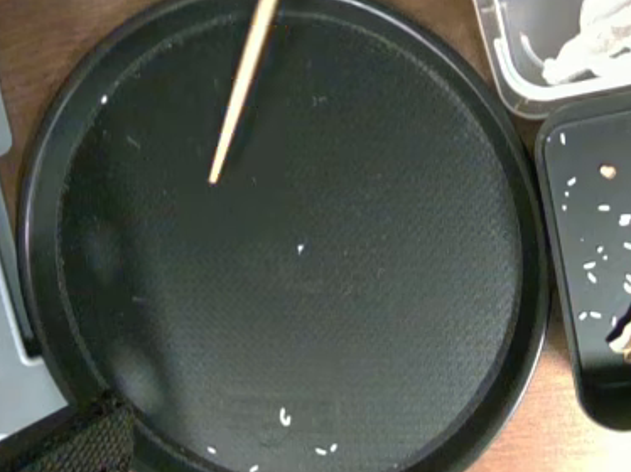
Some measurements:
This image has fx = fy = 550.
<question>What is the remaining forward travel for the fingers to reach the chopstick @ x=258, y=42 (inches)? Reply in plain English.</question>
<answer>11.7 inches or so.</answer>
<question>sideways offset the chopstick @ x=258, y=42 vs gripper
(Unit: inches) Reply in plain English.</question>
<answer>Looks like 3.4 inches to the left.</answer>
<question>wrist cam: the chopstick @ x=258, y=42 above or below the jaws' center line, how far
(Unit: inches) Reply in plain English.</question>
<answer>Jog 1.1 inches up.</answer>
